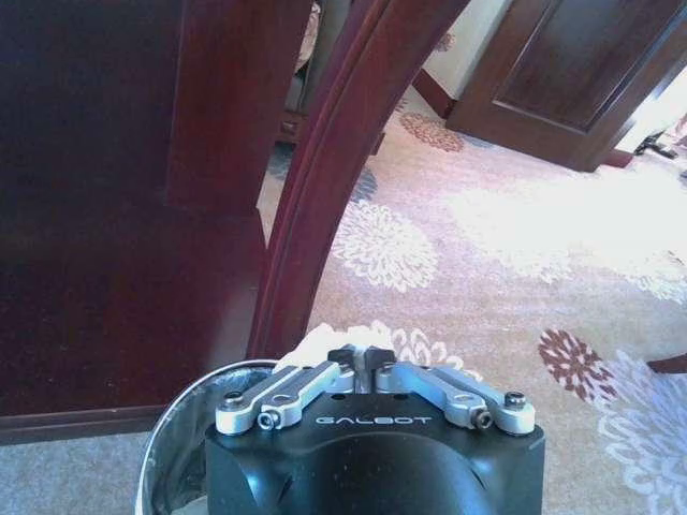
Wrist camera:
Compute the depth of the spot at (395,219) in camera coordinates. Measure in metres. Answer: 1.17
The spot at (552,118) is it farther from camera than the spot at (527,260)? Write 1 for yes and 0 for no. Answer: 1
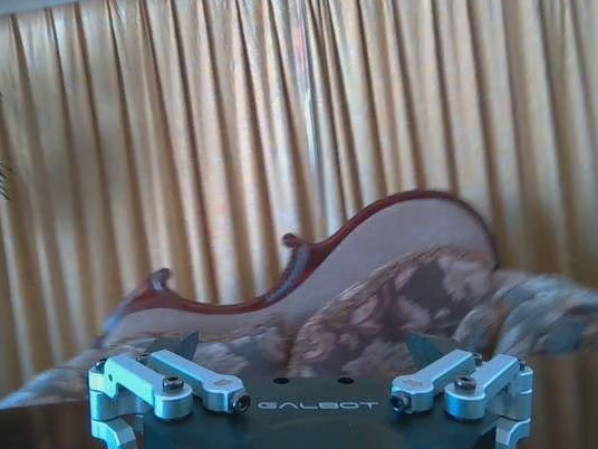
Compute the depth of the spot at (111,146) in camera coordinates. Measure in metres. Answer: 2.36
The spot at (15,239) is it farther from camera than the spot at (326,356)? Write 1 for yes and 0 for no. Answer: 1
